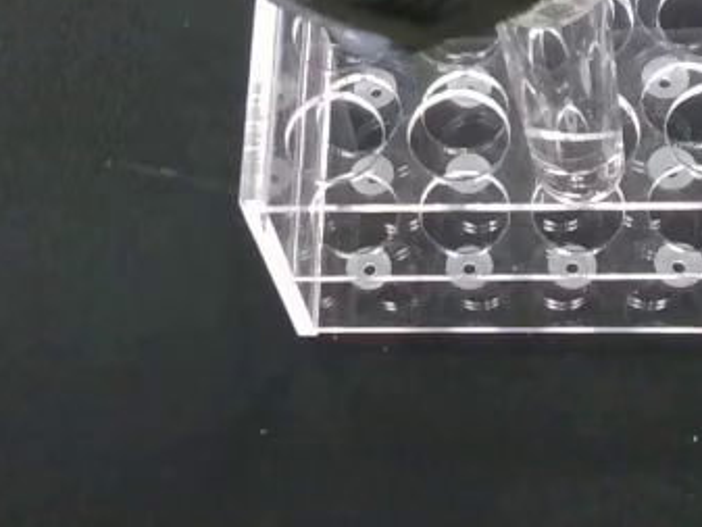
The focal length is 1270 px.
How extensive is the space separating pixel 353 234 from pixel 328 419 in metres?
0.044

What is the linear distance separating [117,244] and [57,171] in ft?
0.092

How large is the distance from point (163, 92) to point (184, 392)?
8.3cm

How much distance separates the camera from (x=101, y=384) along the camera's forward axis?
307mm

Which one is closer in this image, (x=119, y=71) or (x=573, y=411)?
(x=573, y=411)

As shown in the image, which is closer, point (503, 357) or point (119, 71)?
point (503, 357)

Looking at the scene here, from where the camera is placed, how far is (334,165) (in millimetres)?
296

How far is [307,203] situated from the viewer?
10.92 inches

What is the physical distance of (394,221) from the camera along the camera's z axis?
0.985 feet

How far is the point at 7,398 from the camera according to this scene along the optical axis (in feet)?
1.013

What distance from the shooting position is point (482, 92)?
0.300 metres

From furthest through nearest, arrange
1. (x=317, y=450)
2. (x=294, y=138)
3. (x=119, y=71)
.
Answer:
(x=119, y=71) → (x=317, y=450) → (x=294, y=138)

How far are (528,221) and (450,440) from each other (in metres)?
0.053

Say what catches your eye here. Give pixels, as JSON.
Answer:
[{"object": "clear test tube", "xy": [565, 101]}, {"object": "clear plastic rack", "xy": [628, 240]}]

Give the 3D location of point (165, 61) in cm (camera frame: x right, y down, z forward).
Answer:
(-5.0, -5.5, 33.9)

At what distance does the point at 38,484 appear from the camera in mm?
300

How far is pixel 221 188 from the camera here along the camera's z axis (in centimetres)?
32.3

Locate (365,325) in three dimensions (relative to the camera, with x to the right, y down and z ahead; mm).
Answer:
(3, 15, 303)
